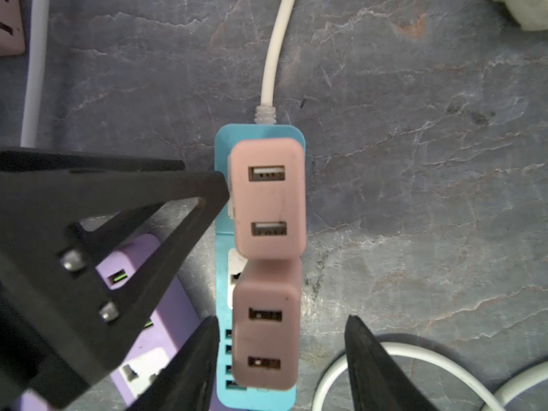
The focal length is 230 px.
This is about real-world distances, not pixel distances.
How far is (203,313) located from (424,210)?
0.166 meters

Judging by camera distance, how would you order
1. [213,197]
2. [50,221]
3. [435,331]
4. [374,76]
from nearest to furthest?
[50,221], [213,197], [374,76], [435,331]

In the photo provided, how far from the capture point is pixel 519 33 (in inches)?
5.04

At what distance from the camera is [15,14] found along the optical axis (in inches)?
5.90

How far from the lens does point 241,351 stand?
0.290ft

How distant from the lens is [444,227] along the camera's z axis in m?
0.148

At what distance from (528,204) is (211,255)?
0.210 metres

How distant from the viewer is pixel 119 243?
0.444 feet

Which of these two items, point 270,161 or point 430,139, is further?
point 430,139

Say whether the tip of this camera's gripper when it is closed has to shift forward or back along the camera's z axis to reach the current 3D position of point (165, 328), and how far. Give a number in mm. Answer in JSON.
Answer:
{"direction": "forward", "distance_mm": 46}

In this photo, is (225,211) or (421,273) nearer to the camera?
(225,211)

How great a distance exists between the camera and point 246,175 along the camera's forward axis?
79 millimetres

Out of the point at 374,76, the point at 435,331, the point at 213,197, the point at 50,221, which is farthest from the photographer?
the point at 435,331

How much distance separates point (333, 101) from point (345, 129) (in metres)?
0.018

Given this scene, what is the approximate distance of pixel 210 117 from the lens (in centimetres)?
15.2

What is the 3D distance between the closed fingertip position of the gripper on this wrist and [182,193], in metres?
0.066

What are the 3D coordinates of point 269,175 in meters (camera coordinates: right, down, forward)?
(-0.002, -0.010, 0.079)

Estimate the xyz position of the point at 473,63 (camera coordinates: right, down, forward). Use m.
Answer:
(0.120, -0.080, 0.133)

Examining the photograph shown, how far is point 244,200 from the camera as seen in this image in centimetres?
8.1

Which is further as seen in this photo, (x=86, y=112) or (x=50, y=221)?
(x=86, y=112)

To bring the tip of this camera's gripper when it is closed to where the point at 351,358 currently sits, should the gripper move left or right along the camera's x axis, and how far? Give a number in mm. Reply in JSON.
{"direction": "right", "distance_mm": 27}

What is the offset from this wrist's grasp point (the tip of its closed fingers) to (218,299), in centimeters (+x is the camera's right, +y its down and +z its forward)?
(-3.4, 0.3, 4.1)

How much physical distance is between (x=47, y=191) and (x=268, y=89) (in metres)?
0.110

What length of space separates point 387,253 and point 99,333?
0.153 meters

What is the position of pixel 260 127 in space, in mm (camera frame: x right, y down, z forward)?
(-7, -38, 119)

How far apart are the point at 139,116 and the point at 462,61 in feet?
0.677

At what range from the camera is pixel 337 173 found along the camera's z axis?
149 mm
